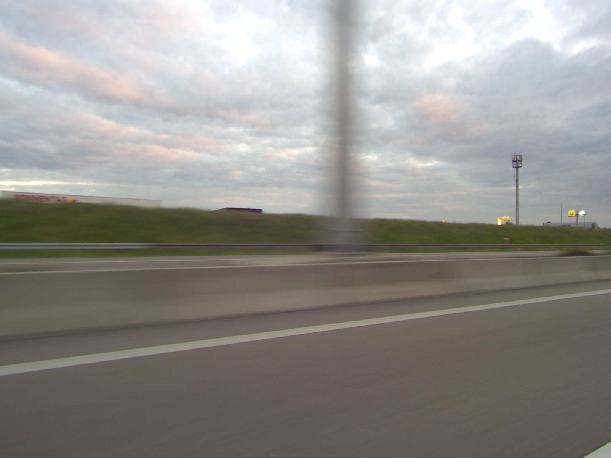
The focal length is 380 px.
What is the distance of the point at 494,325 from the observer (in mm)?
6375

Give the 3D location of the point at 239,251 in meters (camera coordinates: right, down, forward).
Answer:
(-5.08, 1.63, 28.78)

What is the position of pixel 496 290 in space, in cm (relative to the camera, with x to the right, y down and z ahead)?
(501, 154, 988)

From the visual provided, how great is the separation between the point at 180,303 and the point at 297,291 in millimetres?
2123

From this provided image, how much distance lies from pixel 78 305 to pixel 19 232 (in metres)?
23.1

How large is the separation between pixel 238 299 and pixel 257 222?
87.5 feet

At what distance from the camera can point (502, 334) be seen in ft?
19.2

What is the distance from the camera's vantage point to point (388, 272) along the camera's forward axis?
8208 mm

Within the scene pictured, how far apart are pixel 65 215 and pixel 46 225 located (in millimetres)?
1504

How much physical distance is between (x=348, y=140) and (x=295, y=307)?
4.08 metres

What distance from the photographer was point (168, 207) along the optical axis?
31.0 meters

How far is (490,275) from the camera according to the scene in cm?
1002

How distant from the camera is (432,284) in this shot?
888 centimetres

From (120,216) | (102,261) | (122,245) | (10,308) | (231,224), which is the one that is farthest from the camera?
(231,224)

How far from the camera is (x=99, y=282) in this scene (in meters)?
5.37

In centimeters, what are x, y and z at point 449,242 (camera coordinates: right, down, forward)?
(1653, 148, 4332)

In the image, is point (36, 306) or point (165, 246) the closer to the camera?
point (36, 306)

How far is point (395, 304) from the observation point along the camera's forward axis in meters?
7.91

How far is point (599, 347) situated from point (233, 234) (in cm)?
2708

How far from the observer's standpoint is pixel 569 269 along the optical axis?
12211 millimetres

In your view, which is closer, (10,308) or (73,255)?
(10,308)

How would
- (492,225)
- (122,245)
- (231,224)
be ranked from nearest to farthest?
(122,245) < (231,224) < (492,225)

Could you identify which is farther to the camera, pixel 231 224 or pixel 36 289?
pixel 231 224
